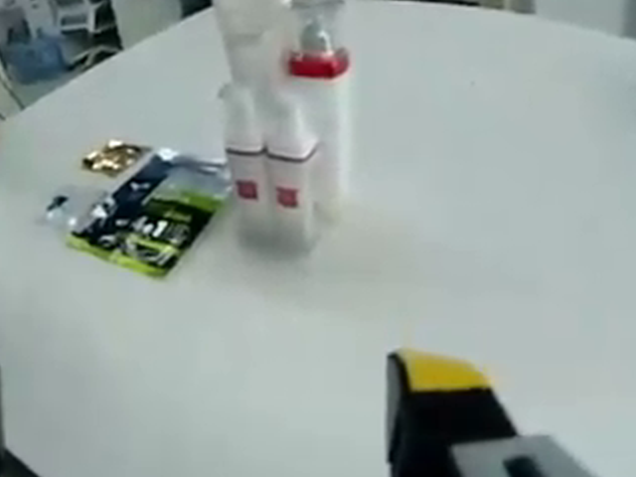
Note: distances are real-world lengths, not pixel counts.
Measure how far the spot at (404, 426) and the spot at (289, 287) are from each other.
196 millimetres
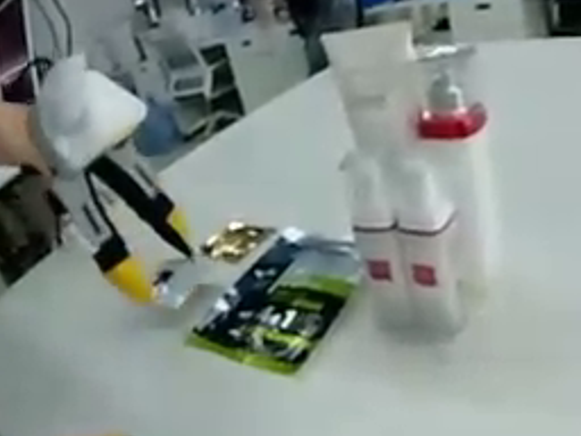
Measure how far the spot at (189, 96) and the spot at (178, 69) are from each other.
245 millimetres
